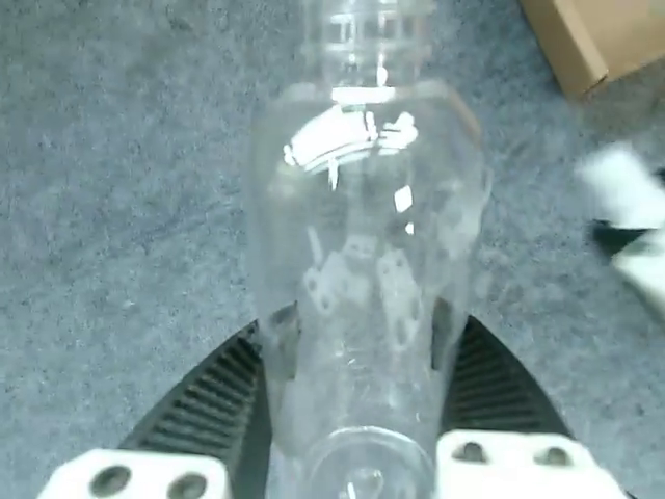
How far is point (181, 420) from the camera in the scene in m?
0.089

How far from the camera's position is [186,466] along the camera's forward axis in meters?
0.075

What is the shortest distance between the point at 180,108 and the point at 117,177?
2.22 inches

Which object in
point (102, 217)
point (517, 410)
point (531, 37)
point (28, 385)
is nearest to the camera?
point (517, 410)

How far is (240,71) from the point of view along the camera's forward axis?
0.826 ft

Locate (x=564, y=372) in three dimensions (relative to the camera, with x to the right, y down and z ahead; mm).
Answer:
(115, 61, 233)

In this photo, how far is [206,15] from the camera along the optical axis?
0.252 m

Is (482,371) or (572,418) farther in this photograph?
(572,418)

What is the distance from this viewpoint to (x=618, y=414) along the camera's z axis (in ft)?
0.755

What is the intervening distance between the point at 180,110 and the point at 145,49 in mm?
39

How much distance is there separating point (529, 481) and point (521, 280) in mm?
175

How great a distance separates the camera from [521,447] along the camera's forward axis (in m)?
0.077

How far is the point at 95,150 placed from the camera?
0.277m

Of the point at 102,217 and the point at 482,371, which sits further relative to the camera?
the point at 102,217

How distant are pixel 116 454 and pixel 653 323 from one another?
23.6 cm

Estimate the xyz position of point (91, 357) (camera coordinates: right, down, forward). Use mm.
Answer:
(-151, 68, 296)

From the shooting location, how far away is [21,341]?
1.007 feet

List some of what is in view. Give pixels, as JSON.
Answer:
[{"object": "uncapped bottle", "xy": [364, 208]}]
